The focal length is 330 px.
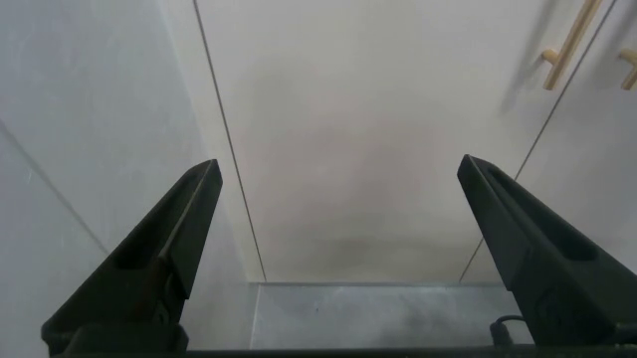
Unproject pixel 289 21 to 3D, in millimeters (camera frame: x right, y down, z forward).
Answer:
(-28, -155, 310)

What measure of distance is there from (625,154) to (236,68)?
53.6cm

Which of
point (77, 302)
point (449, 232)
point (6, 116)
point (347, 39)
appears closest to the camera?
point (77, 302)

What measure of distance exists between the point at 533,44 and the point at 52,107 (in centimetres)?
41.7

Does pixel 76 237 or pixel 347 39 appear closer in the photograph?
pixel 76 237

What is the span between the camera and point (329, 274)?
663 millimetres

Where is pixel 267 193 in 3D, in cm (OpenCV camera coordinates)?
(-7.6, 1.8, 48.8)

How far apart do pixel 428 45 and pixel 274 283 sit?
574 millimetres

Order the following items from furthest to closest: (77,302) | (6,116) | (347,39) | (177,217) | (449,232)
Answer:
(449,232)
(347,39)
(6,116)
(177,217)
(77,302)

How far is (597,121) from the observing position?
16.08 inches

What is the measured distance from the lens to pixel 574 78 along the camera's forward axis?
14.40 inches

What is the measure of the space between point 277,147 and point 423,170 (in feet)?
0.675

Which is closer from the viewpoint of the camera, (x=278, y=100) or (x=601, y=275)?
(x=601, y=275)

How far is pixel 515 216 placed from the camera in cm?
9.2

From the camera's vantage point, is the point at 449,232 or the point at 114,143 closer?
the point at 114,143

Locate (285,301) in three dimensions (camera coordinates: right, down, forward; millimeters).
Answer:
(-71, 260, 696)

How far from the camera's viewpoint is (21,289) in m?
0.157

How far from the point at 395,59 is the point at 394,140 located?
0.110 meters

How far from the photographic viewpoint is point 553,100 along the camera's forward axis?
0.384m

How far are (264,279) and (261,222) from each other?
0.645 ft

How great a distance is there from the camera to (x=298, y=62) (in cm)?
34.0

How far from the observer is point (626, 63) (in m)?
0.355

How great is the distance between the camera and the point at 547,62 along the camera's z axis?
1.149ft
